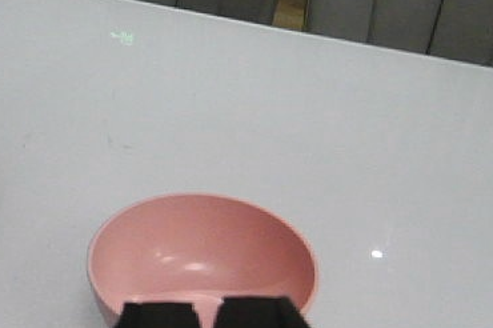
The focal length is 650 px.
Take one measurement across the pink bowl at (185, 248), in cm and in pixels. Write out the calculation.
Physical size ≈ 13.7 cm
Opposite edges: (89, 246), (315, 287)
Size in pixels = √((315 - 89)² + (287 - 246)²) = 230 px
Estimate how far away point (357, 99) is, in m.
0.732
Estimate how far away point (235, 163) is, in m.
0.594
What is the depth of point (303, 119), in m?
0.680
